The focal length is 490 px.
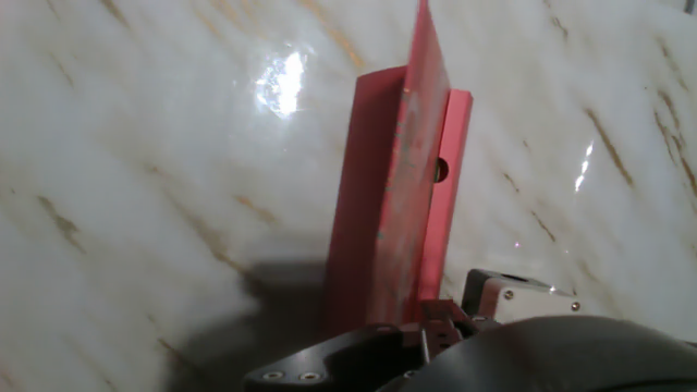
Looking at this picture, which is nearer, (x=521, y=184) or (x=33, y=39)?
(x=33, y=39)

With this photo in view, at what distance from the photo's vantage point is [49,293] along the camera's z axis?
392mm

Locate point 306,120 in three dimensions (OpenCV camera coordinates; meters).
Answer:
(-0.041, -0.065, 0.414)

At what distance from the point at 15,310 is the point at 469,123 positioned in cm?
40.3

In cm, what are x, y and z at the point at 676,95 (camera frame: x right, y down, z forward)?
(30.5, -9.7, 46.8)

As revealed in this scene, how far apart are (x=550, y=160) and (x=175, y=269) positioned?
34.2cm

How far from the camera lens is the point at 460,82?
43.3 cm

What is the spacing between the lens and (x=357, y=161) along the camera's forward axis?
15.86 inches

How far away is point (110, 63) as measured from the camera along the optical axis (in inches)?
15.17

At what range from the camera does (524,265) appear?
1.489 ft

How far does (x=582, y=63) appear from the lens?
1.477 ft

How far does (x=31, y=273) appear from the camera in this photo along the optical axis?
389mm

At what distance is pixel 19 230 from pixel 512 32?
439 millimetres

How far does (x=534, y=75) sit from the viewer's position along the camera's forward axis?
44.3 centimetres

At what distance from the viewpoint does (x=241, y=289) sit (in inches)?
16.37

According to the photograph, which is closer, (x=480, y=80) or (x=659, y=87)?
(x=480, y=80)

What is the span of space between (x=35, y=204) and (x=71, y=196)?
2.7cm

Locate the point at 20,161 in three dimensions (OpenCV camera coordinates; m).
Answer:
(-0.258, -0.028, 0.380)

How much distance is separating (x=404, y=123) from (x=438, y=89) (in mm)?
117

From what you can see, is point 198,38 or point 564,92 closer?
point 198,38

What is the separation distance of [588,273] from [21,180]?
1.614ft
